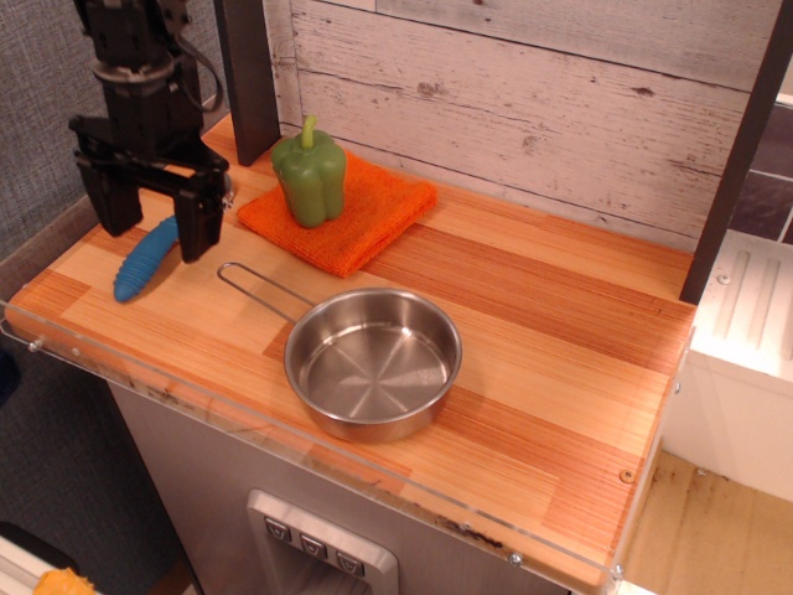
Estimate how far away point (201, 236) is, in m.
0.422
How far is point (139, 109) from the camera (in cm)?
38.6
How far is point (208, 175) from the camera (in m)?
0.409
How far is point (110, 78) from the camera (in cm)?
37.1
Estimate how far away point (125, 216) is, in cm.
45.8
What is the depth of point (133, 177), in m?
0.427
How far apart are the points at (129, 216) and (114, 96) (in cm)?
9.3
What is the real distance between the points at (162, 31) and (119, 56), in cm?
2.5
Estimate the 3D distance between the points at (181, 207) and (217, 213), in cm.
2.9
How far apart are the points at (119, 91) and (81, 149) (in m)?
0.069
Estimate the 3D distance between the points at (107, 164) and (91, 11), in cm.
9.5
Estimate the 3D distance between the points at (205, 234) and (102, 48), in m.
0.114
